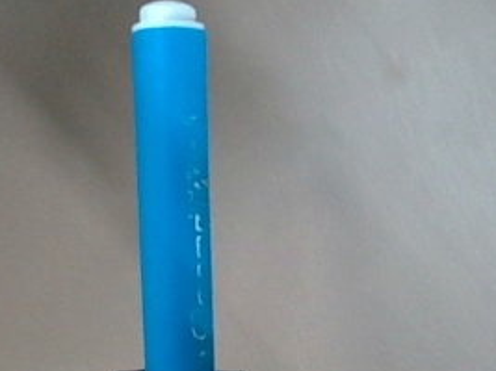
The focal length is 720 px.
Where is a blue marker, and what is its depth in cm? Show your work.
Pixel: (168, 36)
Opposite edges: (141, 296), (210, 293)
Span in the image = √((210 - 141)² + (296 - 293)²) = 69 px
Real span ≈ 1.4 cm
Distance from the camera = focal length × real span / span in the image = 720 × 1.4 / 69 = 14.6 cm
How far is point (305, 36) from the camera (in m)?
0.282
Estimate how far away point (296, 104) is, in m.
0.289
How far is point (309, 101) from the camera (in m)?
0.288
